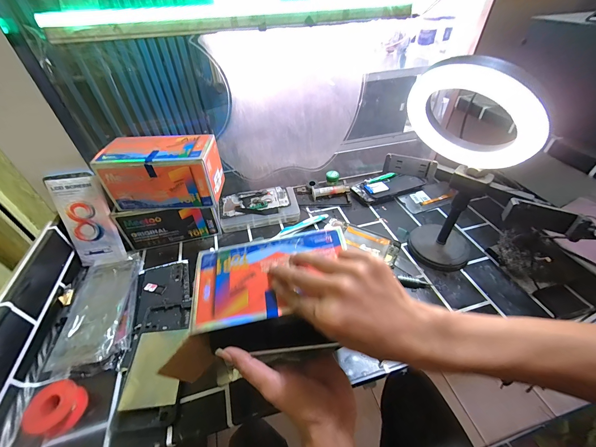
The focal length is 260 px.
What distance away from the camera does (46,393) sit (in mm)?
324

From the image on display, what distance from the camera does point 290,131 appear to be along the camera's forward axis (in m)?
0.56

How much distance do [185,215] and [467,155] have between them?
0.48 metres

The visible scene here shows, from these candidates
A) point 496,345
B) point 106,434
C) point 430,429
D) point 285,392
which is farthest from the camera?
point 430,429

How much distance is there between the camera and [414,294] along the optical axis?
0.44m

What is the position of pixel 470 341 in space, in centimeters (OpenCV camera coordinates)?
(14.0, 9.6, 21.3)

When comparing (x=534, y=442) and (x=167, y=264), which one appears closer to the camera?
(x=167, y=264)

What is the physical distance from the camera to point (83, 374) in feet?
1.17

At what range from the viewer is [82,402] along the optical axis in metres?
0.33

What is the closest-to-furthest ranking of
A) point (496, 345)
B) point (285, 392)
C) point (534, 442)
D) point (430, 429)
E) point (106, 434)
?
point (496, 345)
point (285, 392)
point (106, 434)
point (430, 429)
point (534, 442)

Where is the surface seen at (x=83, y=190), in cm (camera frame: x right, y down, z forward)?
(-36.6, -5.6, 44.6)

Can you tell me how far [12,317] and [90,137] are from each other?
0.29 metres

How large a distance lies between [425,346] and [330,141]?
1.576 ft

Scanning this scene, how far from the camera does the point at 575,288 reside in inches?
16.75

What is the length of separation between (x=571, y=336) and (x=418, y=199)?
42.4 centimetres

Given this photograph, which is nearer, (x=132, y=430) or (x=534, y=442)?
(x=132, y=430)

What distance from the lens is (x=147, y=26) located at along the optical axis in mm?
384

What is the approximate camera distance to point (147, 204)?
0.46 m

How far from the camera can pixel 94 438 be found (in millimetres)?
304

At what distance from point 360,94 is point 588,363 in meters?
0.52

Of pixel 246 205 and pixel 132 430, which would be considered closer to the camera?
pixel 132 430

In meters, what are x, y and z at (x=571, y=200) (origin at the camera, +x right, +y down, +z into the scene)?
(0.551, -0.046, 0.525)

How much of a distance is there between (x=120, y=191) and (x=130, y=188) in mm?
18
